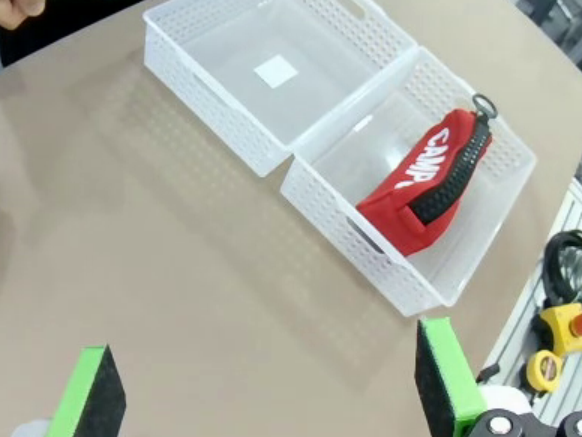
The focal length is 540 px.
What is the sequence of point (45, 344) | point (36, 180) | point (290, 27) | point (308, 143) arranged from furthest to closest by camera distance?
1. point (290, 27)
2. point (308, 143)
3. point (36, 180)
4. point (45, 344)

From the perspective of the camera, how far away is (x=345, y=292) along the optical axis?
1.815 feet

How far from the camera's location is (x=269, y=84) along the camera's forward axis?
642 mm

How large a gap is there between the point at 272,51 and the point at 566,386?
692 millimetres

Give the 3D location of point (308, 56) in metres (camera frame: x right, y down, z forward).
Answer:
(0.025, -0.211, 0.690)

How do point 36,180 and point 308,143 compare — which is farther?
point 308,143

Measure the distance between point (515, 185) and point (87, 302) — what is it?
501mm

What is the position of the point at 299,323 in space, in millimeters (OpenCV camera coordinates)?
(9, 101, 517)

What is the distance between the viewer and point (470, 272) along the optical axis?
531 mm

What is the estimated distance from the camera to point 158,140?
21.62 inches

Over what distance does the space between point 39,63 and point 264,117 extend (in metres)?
0.263

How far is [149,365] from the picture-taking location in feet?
1.460

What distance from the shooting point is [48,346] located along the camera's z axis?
0.417 metres

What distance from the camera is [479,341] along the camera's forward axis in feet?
1.939

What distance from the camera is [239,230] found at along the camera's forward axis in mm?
538

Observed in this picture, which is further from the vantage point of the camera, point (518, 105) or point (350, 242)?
point (518, 105)

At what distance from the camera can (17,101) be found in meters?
0.505

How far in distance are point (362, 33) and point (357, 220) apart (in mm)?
321

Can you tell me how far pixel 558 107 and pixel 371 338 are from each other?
24.51 inches

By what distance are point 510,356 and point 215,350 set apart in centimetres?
51.2

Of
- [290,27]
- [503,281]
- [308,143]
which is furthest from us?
[290,27]

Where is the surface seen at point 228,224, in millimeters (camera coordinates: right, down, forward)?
(-61, 6, 536)

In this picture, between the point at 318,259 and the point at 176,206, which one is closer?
the point at 176,206
